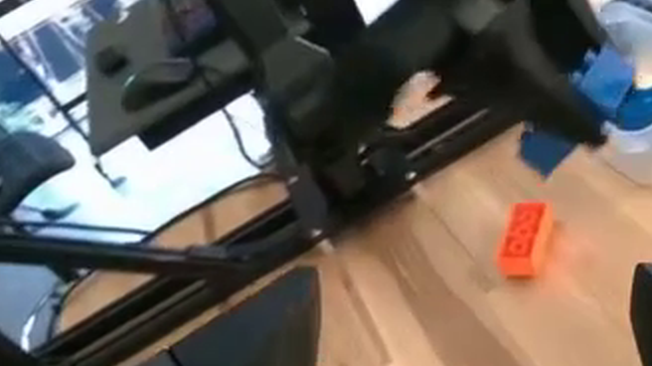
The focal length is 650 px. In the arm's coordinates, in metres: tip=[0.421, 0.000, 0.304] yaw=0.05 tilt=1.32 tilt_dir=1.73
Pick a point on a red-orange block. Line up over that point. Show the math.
Red-orange block: pixel (525, 237)
Going straight down, the gripper lands: below the picture
Error right in the picture ≈ -0.036 m
Error up in the picture ≈ 0.318 m
Picture right, in the arm's axes = (cos(yaw), sin(yaw)) = (cos(0.05), sin(0.05)) = (0.999, 0.050)
Picture up, in the arm's axes = (-sin(yaw), cos(yaw)) = (-0.050, 0.999)
Move = error right · picture right + error up · picture up = -0.036 · (0.999, 0.050) + 0.318 · (-0.050, 0.999) = (-0.052, 0.316) m
Goal = tip + move = (0.421, 0.000) + (-0.052, 0.316) = (0.369, 0.316) m
Length of the move = √((-0.052)² + 0.316²) = 0.320 m
Lined up before the move (within 0.02 m)? 0.320 ≥ 0.02, so no
